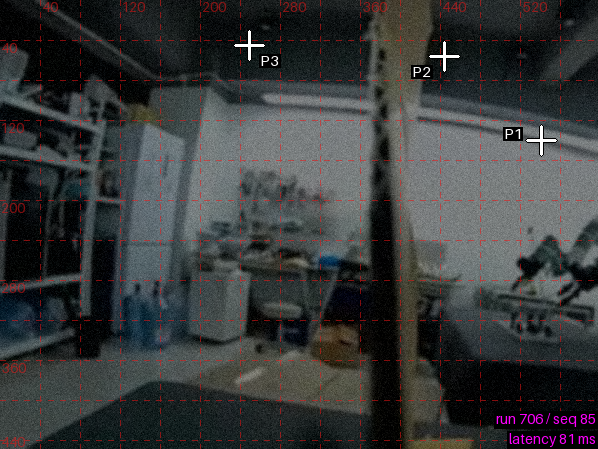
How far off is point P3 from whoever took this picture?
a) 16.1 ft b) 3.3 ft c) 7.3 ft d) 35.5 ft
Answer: a)
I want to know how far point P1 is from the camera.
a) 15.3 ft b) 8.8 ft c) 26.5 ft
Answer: a)
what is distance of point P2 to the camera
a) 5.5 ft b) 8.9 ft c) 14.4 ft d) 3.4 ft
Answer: c)
